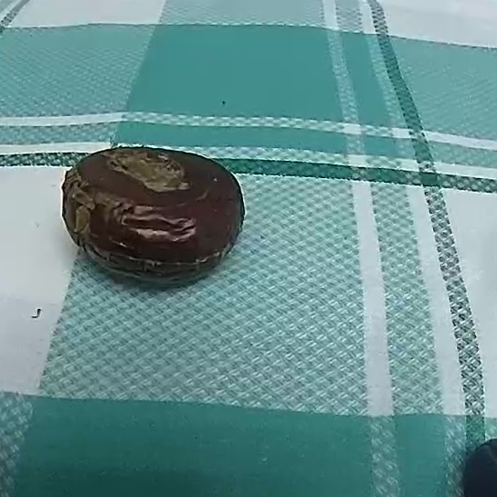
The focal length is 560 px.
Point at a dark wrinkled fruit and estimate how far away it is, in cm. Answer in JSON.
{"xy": [153, 212], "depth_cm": 12.6}
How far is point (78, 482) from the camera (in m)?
0.11
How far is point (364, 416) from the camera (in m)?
0.12
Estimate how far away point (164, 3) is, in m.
0.24
